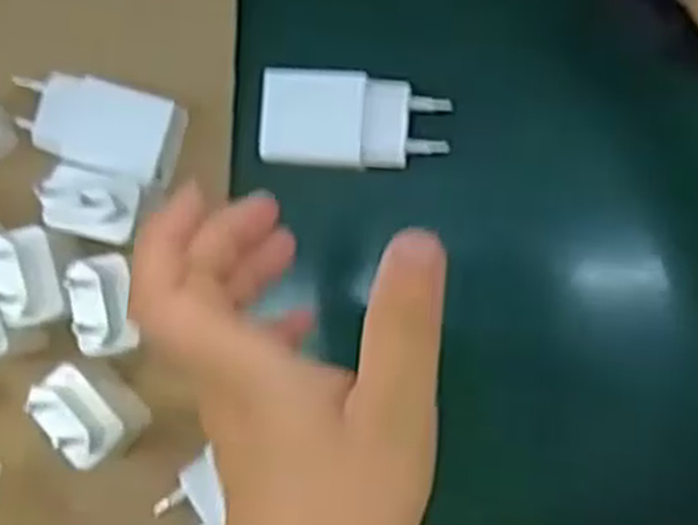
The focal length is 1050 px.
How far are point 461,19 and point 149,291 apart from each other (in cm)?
26.1

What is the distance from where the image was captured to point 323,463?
280 mm

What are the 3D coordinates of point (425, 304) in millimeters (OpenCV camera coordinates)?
(21, 11, 290)

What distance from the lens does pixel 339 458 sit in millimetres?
280

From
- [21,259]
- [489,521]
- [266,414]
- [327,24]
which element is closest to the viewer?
[266,414]

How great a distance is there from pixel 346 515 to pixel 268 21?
0.864ft

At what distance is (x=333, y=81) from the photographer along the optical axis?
44.8cm

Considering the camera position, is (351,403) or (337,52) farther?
(337,52)

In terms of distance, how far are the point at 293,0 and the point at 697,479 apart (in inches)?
11.78

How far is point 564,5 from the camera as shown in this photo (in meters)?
0.49

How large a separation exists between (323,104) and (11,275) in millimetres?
148

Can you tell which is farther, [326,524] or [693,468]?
[693,468]

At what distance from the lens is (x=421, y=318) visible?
0.951ft

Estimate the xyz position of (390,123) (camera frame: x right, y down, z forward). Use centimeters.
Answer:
(1.7, -5.9, 45.1)

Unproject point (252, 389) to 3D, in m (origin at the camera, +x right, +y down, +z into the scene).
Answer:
(-0.026, 0.034, 0.281)

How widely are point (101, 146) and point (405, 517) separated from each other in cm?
23.9

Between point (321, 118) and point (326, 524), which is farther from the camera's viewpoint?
point (321, 118)

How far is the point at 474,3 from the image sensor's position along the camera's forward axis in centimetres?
49.0

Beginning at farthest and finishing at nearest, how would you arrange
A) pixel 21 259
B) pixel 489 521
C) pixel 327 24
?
pixel 489 521 → pixel 327 24 → pixel 21 259

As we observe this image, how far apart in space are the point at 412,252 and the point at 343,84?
17.5cm

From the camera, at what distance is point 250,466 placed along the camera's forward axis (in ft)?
0.93

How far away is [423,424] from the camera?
0.941ft

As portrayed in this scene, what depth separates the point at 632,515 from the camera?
0.53 meters
